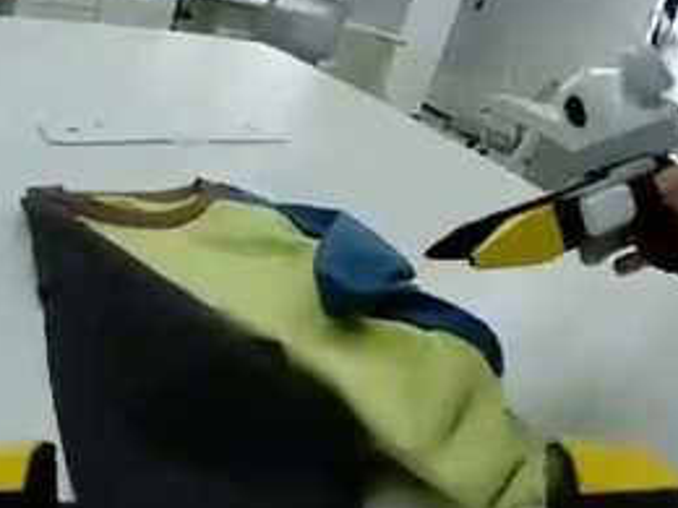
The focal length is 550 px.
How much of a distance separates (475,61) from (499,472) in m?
5.426

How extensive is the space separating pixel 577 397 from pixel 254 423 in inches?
10.34

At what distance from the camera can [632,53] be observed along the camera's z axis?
11.88 inches

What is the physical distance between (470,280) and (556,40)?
4.974 metres

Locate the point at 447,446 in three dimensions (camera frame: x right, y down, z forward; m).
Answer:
(0.049, 0.086, 0.230)

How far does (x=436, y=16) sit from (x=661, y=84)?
463.7cm

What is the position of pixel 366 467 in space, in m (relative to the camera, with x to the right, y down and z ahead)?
(0.015, 0.106, 0.258)

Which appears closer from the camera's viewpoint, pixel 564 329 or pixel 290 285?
pixel 290 285

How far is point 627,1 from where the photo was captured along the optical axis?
413.0 centimetres

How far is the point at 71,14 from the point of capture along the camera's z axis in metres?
2.045

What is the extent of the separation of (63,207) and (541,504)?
347 mm

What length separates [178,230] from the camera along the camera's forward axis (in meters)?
0.381

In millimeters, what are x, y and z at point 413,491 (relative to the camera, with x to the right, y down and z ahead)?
(38, 118, 252)

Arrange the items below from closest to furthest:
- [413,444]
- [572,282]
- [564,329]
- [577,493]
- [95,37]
[577,493] → [413,444] → [564,329] → [572,282] → [95,37]

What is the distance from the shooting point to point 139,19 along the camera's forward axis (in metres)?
2.300

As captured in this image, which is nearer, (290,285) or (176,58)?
(290,285)

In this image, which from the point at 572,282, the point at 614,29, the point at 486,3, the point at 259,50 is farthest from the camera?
the point at 486,3

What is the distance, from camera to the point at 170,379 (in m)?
0.233

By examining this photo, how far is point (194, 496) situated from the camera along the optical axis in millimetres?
195

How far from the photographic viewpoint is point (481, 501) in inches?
8.58

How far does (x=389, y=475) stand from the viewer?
0.258 m

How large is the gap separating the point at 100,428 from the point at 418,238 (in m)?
0.380

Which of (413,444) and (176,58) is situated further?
(176,58)
